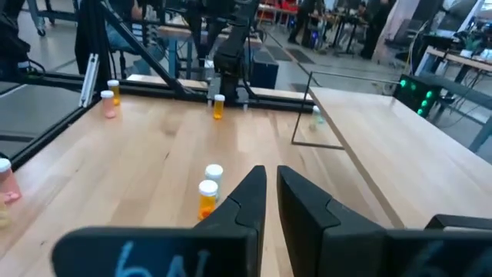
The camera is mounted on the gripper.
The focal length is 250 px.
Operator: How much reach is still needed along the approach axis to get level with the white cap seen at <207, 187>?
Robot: Approx. 20.5cm.
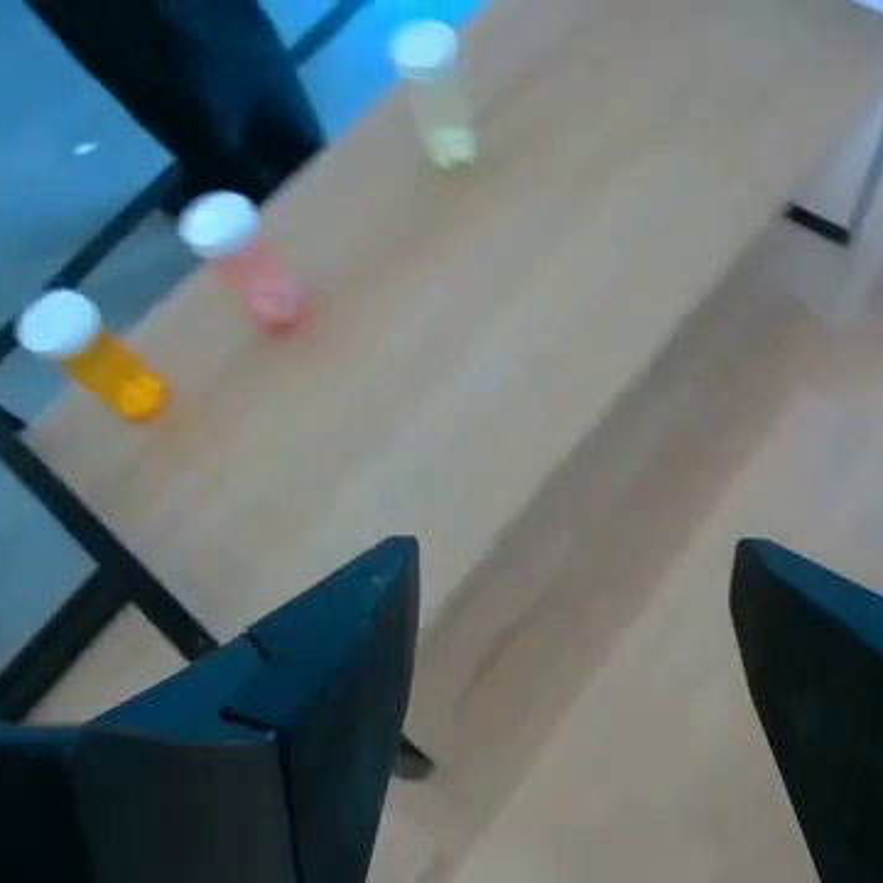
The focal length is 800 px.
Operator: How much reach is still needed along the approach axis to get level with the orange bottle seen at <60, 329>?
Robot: Approx. 18.5cm.
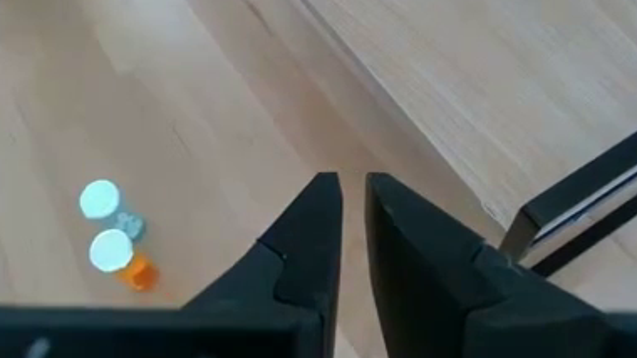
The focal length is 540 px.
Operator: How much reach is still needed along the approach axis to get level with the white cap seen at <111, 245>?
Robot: Approx. 19.9cm.
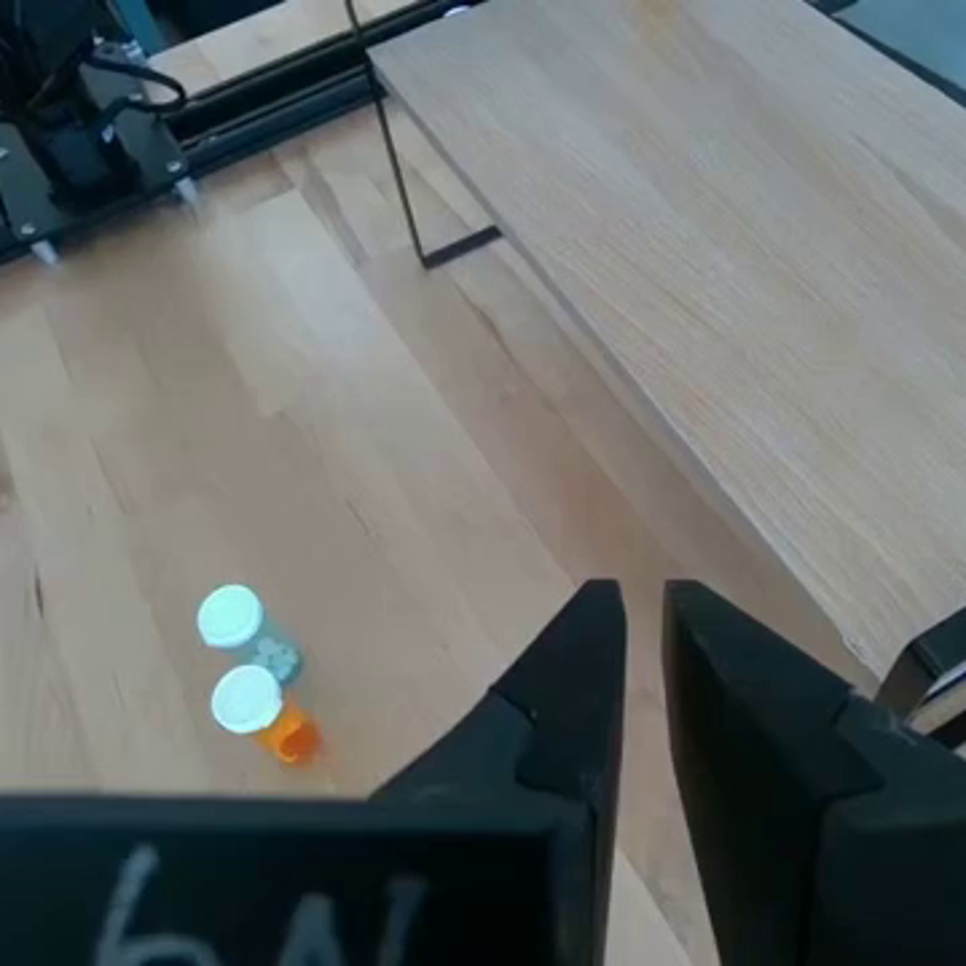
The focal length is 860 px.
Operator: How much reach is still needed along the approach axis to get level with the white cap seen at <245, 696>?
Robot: Approx. 19.8cm.
